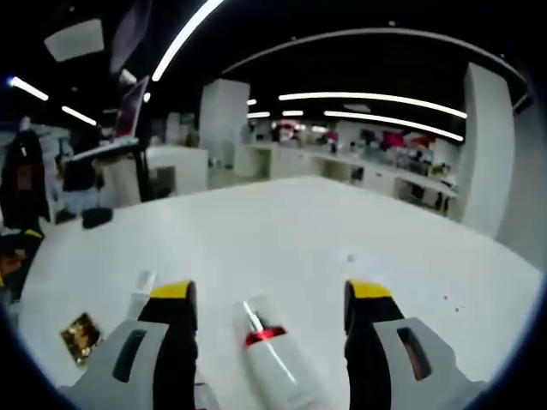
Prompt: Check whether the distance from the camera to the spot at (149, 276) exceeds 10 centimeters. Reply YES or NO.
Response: YES

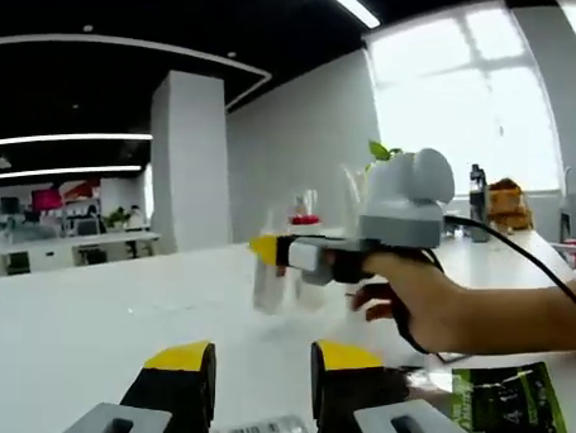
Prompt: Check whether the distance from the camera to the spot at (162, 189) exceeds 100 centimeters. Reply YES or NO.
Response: YES

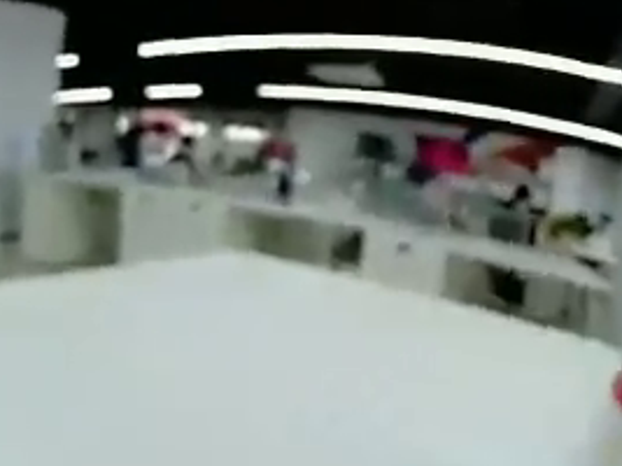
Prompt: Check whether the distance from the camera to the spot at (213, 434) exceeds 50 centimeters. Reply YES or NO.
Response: NO

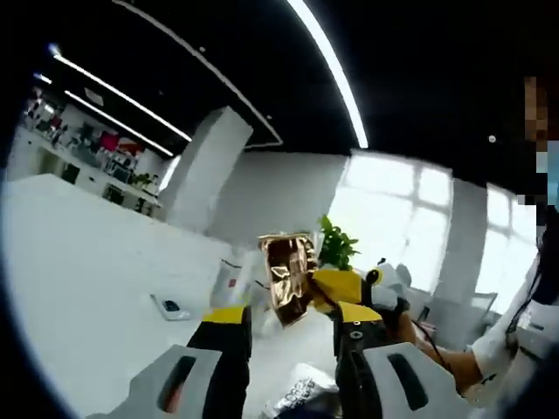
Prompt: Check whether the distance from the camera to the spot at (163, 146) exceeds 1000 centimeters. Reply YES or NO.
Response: NO

